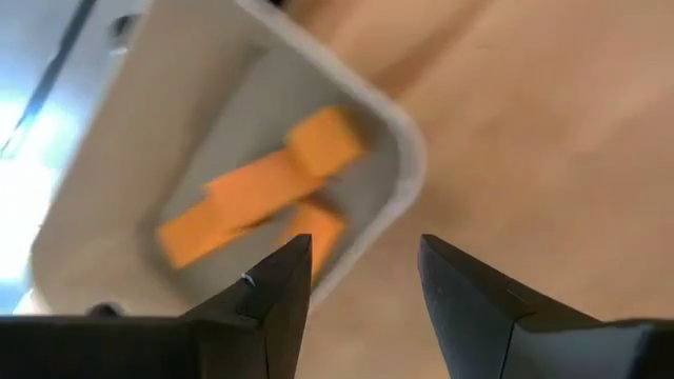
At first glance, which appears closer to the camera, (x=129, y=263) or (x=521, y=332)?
(x=521, y=332)

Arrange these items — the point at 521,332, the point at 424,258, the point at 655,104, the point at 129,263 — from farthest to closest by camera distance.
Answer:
1. the point at 129,263
2. the point at 655,104
3. the point at 424,258
4. the point at 521,332

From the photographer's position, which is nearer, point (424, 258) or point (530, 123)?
point (424, 258)

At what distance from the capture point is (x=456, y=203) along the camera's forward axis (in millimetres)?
189

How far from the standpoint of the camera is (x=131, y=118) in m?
0.179

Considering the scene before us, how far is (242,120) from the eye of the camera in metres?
0.225

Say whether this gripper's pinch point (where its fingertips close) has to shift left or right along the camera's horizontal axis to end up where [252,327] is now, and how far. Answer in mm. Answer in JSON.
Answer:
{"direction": "left", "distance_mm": 24}

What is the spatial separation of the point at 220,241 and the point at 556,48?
0.207 m

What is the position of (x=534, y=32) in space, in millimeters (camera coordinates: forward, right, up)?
(169, 98, 80)

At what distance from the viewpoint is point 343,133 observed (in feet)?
0.575

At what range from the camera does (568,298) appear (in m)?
0.175

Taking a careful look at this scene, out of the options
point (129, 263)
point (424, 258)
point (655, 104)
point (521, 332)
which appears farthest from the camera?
point (129, 263)

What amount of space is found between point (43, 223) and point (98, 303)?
5.7 centimetres

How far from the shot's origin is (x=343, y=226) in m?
0.205

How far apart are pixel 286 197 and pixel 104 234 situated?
0.131 metres

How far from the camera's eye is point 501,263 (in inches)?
7.24

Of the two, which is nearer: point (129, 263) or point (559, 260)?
point (559, 260)

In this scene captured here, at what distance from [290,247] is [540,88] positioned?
0.154 meters

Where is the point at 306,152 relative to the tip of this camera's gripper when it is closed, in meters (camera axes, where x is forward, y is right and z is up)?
(0.070, -0.027, 0.040)

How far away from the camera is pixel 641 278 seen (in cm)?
16.4

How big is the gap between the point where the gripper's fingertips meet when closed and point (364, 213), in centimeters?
9.6

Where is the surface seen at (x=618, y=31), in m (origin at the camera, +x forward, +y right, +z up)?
(0.158, 0.131, 0.076)

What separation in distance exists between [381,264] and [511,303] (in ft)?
0.468

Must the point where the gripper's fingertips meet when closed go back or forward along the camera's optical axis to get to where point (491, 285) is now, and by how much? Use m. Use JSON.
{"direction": "back", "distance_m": 0.037}

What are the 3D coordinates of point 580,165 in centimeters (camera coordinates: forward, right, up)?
(16.8, 12.0, 1.3)

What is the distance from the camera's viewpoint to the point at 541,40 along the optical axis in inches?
6.62

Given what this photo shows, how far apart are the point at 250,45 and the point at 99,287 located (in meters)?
0.178
